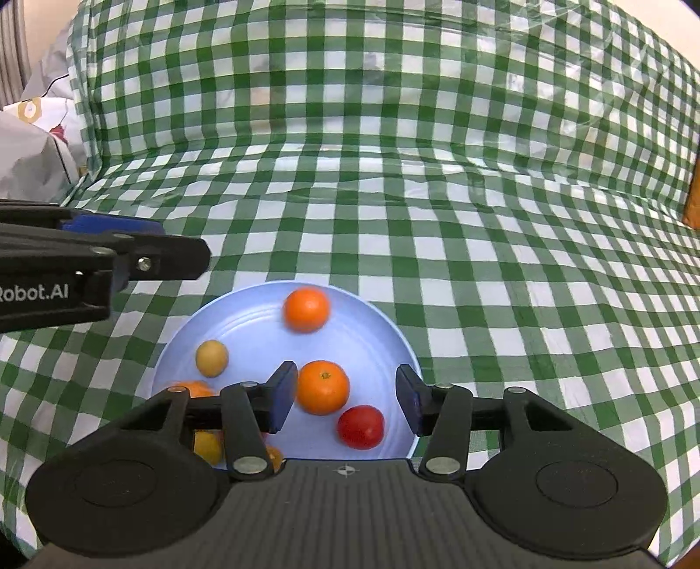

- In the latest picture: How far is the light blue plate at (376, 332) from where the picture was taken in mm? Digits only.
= 258
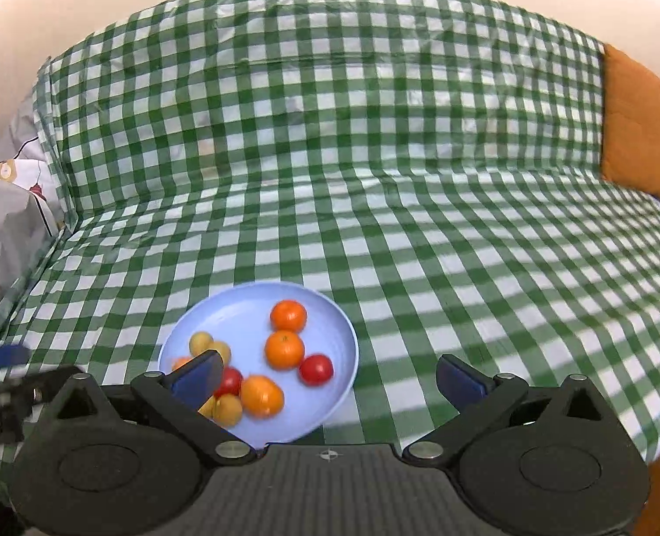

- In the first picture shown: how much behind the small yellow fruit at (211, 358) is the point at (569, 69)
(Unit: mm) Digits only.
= 151
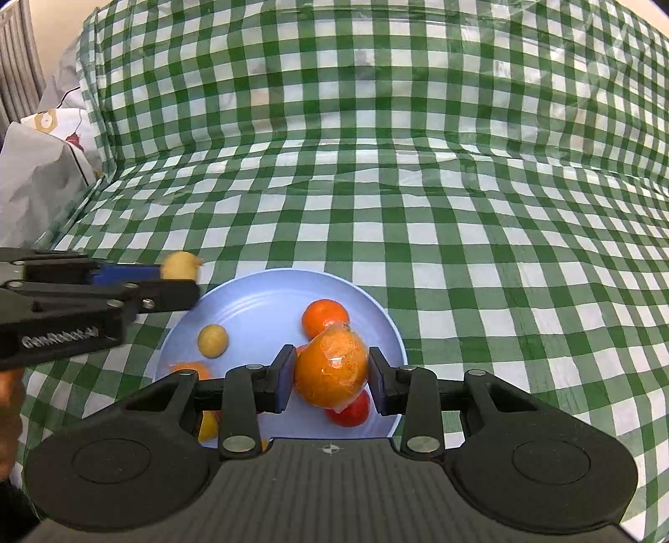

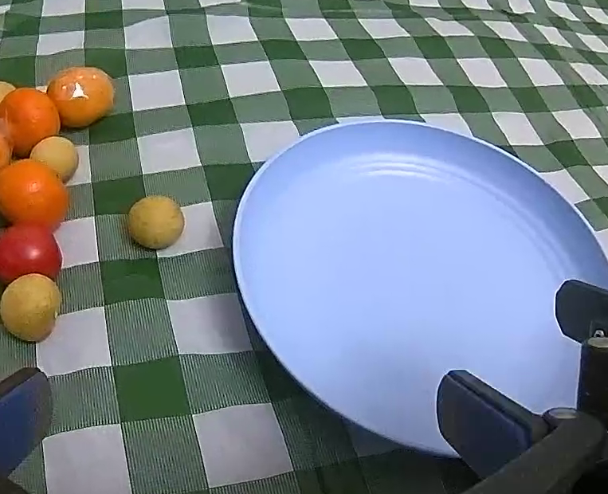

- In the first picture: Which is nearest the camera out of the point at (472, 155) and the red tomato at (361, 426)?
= red tomato at (361, 426)
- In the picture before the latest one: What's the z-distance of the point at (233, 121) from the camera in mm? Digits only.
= 501
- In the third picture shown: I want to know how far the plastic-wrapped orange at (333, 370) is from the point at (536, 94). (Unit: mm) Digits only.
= 592
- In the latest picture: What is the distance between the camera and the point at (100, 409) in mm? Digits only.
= 220
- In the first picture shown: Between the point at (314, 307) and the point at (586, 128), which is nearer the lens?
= point at (314, 307)
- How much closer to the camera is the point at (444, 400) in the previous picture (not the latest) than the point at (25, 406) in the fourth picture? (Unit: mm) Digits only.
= 28
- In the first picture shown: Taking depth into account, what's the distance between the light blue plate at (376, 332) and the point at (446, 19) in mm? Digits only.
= 501
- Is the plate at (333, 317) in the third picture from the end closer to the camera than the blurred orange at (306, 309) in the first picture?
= no
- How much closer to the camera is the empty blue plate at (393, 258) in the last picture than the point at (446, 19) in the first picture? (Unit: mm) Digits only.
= 73
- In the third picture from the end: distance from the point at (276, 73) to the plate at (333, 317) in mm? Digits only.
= 487
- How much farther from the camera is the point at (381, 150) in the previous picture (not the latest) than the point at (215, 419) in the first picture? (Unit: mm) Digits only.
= 374
